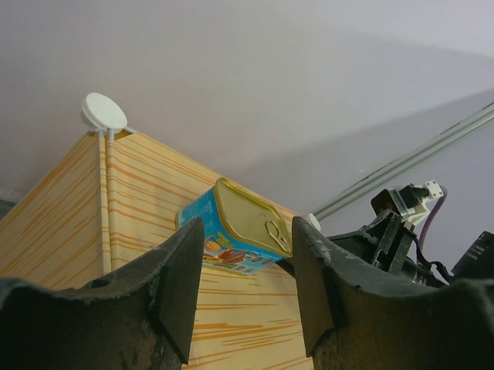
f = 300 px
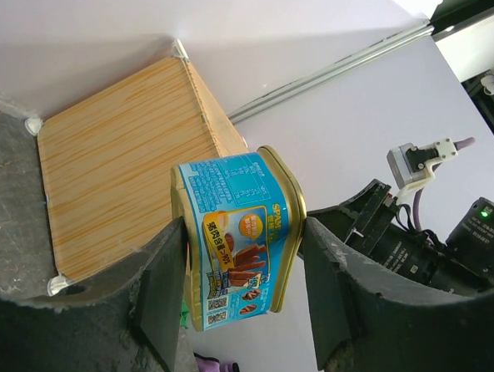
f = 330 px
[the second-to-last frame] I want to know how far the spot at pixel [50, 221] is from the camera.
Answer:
The range from the camera to the spot at pixel [50, 221] is 0.234 m.
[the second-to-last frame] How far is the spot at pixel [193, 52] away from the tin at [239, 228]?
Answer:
The distance from the spot at pixel [193, 52] to the tin at [239, 228] is 0.263 m.
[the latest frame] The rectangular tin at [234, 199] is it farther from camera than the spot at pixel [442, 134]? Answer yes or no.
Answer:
no
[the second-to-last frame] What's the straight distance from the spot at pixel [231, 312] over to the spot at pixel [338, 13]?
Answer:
Going straight from the spot at pixel [231, 312] to the spot at pixel [338, 13] covers 0.388 m.
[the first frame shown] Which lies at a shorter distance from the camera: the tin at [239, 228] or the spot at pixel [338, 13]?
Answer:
The nearer to the camera, of the tin at [239, 228] and the spot at pixel [338, 13], is the tin at [239, 228].
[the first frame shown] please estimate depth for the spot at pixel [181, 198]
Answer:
The camera is separated from the spot at pixel [181, 198] by 0.262 m.
